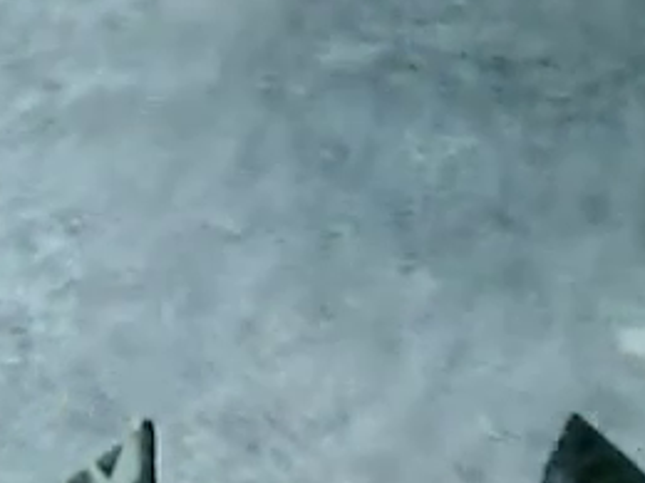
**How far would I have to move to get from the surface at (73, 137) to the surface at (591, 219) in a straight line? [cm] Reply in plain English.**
Looks like 8.0 centimetres.

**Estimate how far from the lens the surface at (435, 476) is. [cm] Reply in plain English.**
About 18.1 centimetres.

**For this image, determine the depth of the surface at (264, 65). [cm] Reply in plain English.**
Maybe 16.9 centimetres.

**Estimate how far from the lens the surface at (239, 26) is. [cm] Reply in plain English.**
The camera is 16.8 centimetres from the surface at (239, 26).

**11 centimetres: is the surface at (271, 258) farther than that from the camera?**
yes

